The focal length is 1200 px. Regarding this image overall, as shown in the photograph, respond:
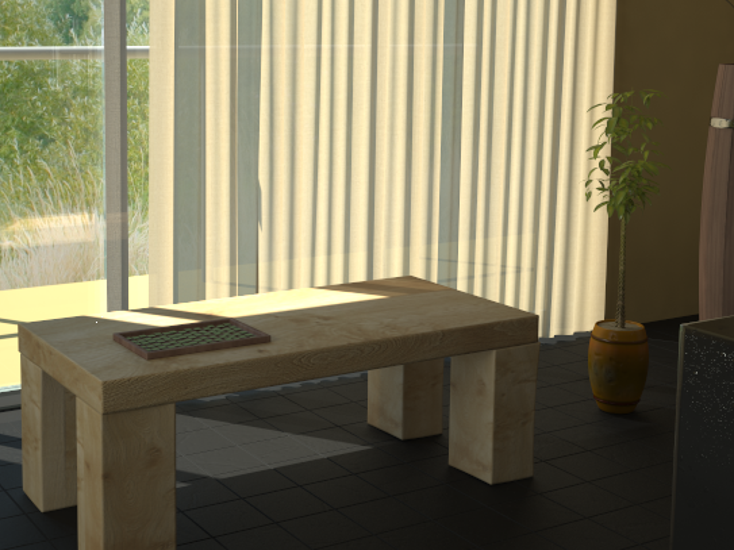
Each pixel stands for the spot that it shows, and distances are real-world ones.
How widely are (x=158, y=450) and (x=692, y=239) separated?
2.78 meters

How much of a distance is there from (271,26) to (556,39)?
1.11 metres

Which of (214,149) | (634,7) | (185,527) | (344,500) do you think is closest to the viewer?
(185,527)

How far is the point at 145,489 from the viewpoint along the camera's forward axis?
2.41 metres

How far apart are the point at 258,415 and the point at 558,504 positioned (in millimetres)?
921

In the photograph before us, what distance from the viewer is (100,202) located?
135 inches

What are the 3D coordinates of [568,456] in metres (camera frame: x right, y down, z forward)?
(0.51, 0.45, 3.16)

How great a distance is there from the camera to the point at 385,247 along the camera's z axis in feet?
12.4

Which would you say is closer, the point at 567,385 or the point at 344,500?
the point at 344,500

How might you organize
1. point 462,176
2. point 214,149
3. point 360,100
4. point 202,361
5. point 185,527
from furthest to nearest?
1. point 462,176
2. point 360,100
3. point 214,149
4. point 185,527
5. point 202,361

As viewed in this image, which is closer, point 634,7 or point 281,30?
point 281,30

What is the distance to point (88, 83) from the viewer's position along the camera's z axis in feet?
10.9

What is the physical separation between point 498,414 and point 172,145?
45.4 inches

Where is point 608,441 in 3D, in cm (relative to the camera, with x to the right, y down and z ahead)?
(63, 43, 328)

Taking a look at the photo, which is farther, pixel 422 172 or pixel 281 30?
pixel 422 172

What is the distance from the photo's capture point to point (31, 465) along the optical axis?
2.72 meters

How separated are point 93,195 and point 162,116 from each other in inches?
13.5

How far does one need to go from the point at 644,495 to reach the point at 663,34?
2018 mm

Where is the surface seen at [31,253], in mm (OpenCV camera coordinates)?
(-947, -59, 3333)

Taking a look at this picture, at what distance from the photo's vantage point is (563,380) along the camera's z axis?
380 cm

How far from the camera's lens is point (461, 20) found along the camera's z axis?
12.3 ft

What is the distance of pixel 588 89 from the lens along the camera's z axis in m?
4.15

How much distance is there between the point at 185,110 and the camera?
3299mm
